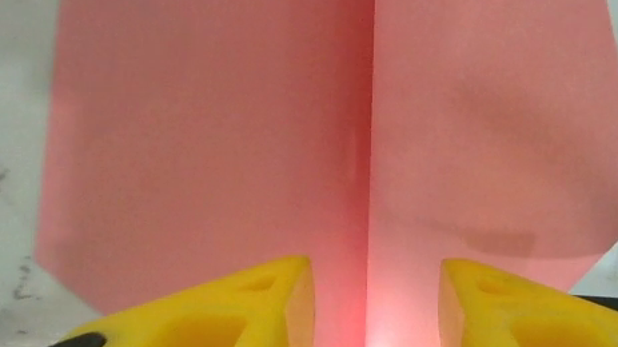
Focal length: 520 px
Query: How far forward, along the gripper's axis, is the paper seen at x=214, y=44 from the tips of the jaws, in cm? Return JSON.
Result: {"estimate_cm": 2.7}
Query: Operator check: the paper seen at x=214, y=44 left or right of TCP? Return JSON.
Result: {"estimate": "left"}
